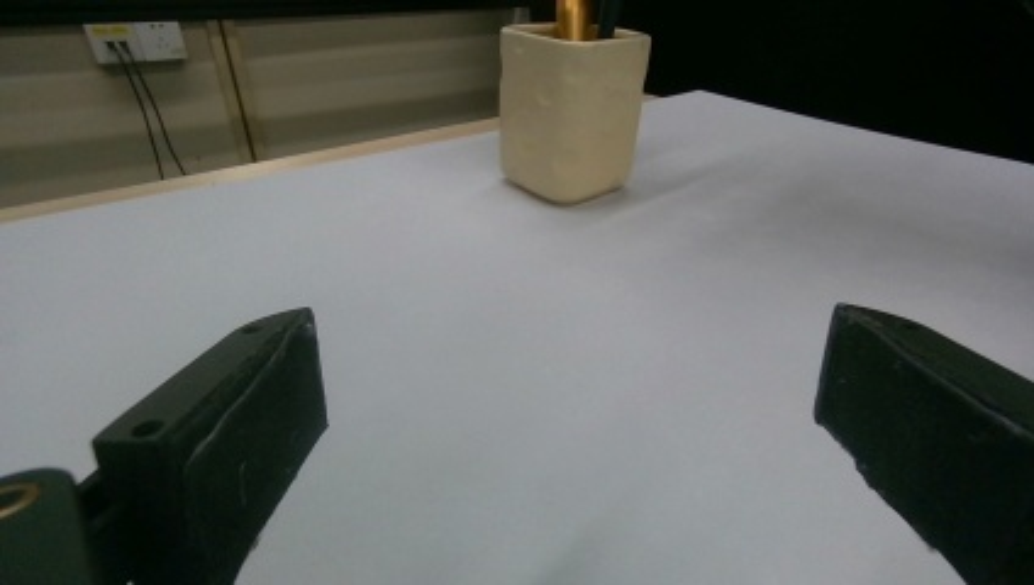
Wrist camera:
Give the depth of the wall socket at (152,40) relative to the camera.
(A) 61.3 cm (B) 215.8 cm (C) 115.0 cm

(C)

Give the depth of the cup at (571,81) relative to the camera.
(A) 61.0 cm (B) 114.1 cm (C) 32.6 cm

(C)

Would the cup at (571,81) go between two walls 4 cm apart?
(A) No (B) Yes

(A)

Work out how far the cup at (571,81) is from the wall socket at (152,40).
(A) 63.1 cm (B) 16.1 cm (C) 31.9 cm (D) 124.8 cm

(D)

